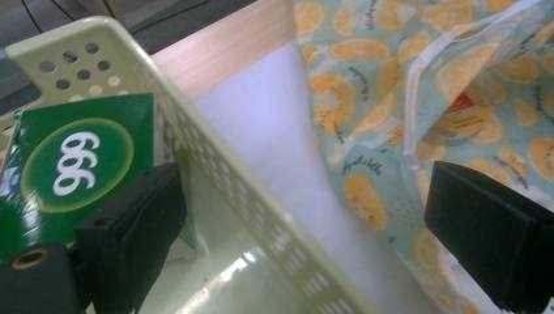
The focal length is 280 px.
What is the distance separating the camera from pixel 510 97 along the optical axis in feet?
0.898

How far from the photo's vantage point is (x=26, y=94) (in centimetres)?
111.5

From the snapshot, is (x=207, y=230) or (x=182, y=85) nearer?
(x=207, y=230)

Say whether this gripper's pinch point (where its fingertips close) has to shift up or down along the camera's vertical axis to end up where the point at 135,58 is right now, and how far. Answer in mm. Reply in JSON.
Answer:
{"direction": "up", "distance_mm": 72}

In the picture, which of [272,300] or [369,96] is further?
[369,96]

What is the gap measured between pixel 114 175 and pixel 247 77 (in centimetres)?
17.4

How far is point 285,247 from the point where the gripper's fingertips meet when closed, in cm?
5.7

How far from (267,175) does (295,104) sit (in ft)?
0.258

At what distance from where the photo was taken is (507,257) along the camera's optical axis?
0.211 feet

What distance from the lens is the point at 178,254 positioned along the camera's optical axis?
0.594 feet

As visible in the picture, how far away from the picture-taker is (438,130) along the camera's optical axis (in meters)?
0.243

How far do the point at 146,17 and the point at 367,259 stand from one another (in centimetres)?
154.2

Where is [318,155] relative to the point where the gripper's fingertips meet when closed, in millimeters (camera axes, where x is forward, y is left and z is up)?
(129, -25, 9)

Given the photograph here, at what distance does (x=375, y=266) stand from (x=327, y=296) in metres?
0.075

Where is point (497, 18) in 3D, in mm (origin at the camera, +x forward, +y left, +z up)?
(167, -130, 82)

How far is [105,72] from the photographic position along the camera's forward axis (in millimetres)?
216

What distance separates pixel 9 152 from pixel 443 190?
0.664ft

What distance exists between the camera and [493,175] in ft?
0.767

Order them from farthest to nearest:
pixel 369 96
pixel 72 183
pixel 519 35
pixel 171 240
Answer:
pixel 369 96, pixel 519 35, pixel 72 183, pixel 171 240

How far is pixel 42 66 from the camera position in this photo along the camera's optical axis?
189mm

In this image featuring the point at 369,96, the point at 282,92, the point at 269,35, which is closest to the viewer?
the point at 369,96

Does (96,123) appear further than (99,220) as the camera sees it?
Yes

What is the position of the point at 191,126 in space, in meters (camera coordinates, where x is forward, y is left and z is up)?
(0.168, 0.051, 0.018)

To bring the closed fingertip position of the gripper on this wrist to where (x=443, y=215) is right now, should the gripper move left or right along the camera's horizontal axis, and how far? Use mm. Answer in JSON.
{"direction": "right", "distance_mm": 41}

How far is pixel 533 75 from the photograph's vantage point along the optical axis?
288 millimetres

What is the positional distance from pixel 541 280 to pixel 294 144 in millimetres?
194

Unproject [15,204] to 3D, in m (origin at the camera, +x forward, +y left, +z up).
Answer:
(0.134, 0.125, -0.023)
